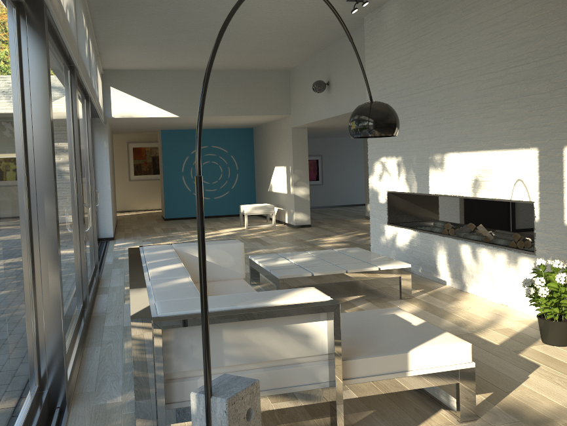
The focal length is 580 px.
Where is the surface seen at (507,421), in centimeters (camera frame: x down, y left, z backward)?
(97, -104, -275)

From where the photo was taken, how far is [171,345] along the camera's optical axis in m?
2.37

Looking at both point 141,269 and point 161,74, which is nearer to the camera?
point 141,269

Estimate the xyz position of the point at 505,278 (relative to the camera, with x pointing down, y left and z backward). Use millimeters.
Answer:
(535, -1831, -4841)

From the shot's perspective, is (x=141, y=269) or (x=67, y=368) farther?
(x=141, y=269)

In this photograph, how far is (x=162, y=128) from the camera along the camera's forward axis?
44.3 feet

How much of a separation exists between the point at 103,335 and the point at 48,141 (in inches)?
76.6

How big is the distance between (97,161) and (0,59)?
814cm

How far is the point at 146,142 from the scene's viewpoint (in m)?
17.5

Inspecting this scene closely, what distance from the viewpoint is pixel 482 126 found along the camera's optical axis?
16.4 feet

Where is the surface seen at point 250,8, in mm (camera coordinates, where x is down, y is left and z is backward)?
(-2356, 381, -6609)

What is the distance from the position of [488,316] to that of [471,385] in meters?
1.94

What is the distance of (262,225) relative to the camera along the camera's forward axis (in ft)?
38.4

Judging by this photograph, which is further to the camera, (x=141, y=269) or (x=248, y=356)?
(x=141, y=269)

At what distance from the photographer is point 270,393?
8.18 ft

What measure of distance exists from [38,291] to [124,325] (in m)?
1.75

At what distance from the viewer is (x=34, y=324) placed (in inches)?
116

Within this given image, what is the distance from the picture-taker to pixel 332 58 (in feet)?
28.9

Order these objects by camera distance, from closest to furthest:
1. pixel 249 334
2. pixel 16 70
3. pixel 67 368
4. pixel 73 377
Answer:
1. pixel 249 334
2. pixel 16 70
3. pixel 67 368
4. pixel 73 377

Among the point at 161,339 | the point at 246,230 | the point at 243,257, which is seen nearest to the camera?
the point at 161,339

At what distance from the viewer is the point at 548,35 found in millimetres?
4165

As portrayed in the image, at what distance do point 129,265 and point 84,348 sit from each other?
0.89 meters

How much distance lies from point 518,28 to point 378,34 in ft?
8.46
